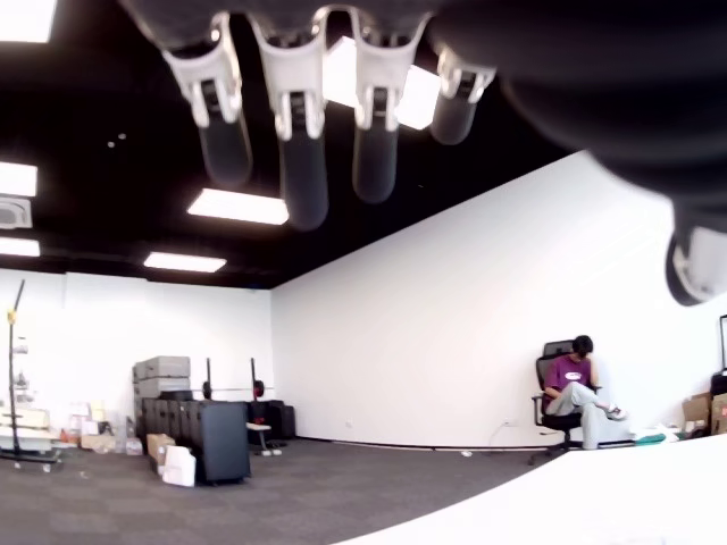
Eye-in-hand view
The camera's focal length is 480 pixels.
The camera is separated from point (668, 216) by 3.19m.
